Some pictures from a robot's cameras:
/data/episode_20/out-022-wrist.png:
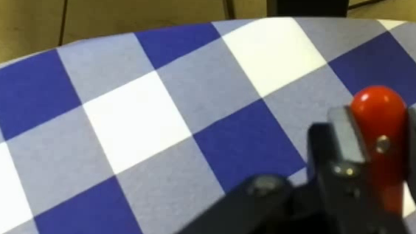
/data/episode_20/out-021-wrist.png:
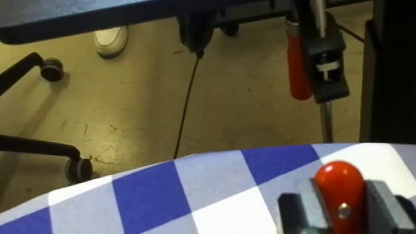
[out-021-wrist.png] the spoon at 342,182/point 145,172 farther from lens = Point 145,172
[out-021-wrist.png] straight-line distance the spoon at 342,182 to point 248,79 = 1.20 metres
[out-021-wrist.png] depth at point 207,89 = 1.35 metres
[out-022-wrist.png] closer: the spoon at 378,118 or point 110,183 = The spoon at 378,118
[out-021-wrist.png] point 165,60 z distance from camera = 1.47 metres
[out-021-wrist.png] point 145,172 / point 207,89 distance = 1.06 metres
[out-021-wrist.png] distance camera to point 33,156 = 1.32 metres
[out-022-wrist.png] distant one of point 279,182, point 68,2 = Point 68,2
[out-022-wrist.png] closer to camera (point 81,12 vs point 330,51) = Point 330,51
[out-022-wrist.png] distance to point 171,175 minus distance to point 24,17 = -1.01 metres
